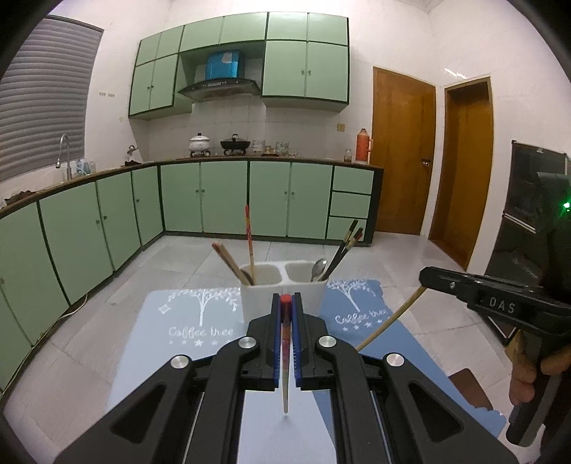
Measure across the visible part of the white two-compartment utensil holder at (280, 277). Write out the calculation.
Real size ≈ 14.2 cm
Edge pixels: (241, 294), (326, 284)
Size in the image = √((326 - 241)² + (294 - 284)²) = 86 px
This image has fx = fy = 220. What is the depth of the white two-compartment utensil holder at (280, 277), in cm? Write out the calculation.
Distance from the camera = focal length · real size / size in the image = 220 · 14.2 / 86 = 36.3 cm
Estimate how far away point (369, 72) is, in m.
1.793
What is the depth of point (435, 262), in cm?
183.5
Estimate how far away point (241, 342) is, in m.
0.076
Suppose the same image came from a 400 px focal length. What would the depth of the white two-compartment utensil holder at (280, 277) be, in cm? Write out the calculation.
Distance from the camera = focal length · real size / size in the image = 400 · 14.2 / 86 = 66.0 cm
